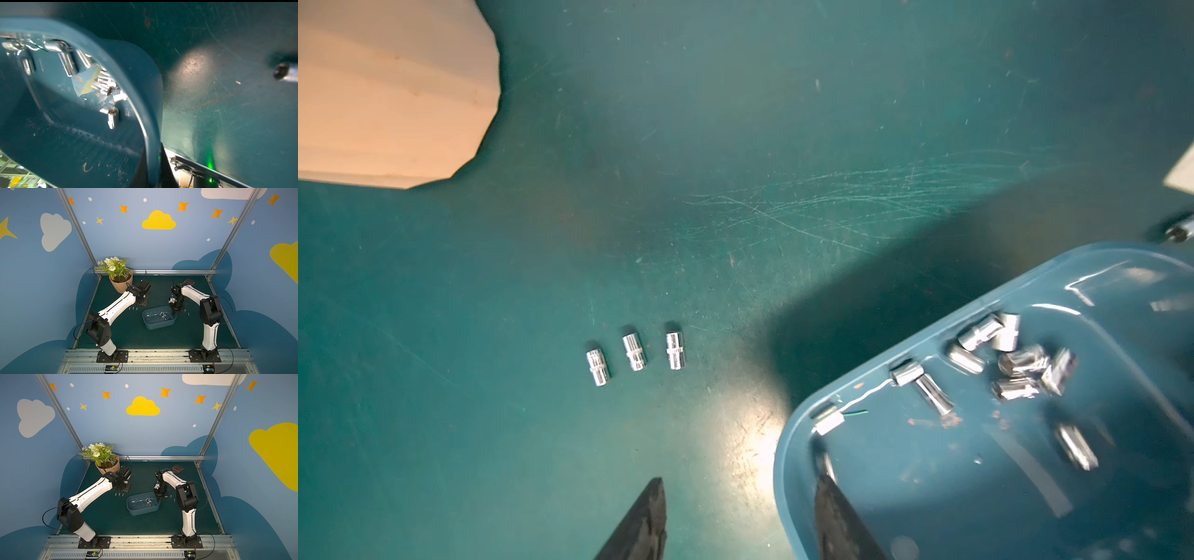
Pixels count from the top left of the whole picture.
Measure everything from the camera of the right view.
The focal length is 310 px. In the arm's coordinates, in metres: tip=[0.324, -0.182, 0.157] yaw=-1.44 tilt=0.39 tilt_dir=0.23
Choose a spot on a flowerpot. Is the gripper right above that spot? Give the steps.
Flowerpot: at (389, 91)
Spot straight below the gripper: (750, 346)
Error right in the picture ≈ -0.191 m
Error up in the picture ≈ 0.146 m
Picture right, in the arm's axes = (cos(yaw), sin(yaw)) = (cos(-1.44), sin(-1.44)) = (0.130, -0.991)
Picture up, in the arm's axes = (-sin(yaw), cos(yaw)) = (0.991, 0.130)
Move = error right · picture right + error up · picture up = -0.191 · (0.130, -0.991) + 0.146 · (0.991, 0.130) = (0.120, 0.208) m
Target = tip + move = (0.324, -0.182) + (0.120, 0.208) = (0.444, 0.026) m
Distance to move = √(0.120² + 0.208²) = 0.240 m
Lined up (within 0.02 m)? 0.240 ≥ 0.02, so no
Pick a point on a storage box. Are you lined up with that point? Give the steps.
Storage box: at (928, 485)
Spot straight below the gripper: (750, 346)
Error right in the picture ≈ 0.128 m
Error up in the picture ≈ -0.088 m
Picture right, in the arm's axes = (cos(yaw), sin(yaw)) = (cos(-1.44), sin(-1.44)) = (0.130, -0.991)
Picture up, in the arm's axes = (-sin(yaw), cos(yaw)) = (0.991, 0.130)
Move = error right · picture right + error up · picture up = 0.128 · (0.130, -0.991) + (-0.088) · (0.991, 0.130) = (-0.071, -0.138) m
Target = tip + move = (0.324, -0.182) + (-0.071, -0.138) = (0.253, -0.320) m
Distance to move = √((-0.071)² + (-0.138)²) = 0.155 m
Lined up (within 0.02 m)? 0.155 ≥ 0.02, so no
